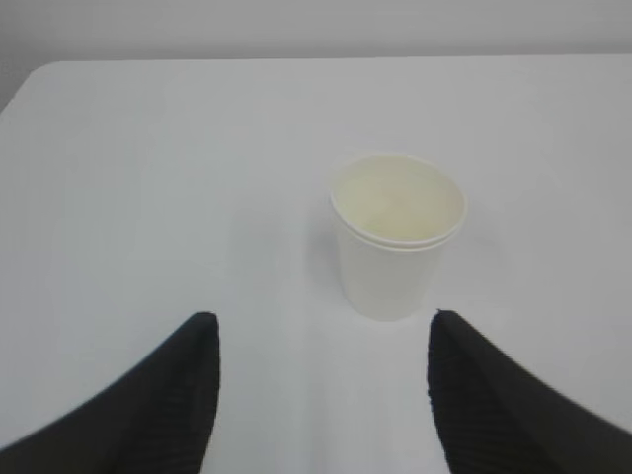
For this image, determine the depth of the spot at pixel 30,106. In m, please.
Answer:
0.48 meters
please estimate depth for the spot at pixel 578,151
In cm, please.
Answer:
42 centimeters
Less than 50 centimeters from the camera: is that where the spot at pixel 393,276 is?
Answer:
yes
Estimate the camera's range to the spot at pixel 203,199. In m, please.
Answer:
0.38 meters
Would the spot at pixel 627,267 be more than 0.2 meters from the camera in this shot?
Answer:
yes
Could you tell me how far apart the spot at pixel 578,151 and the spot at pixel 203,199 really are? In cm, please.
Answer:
32 centimeters
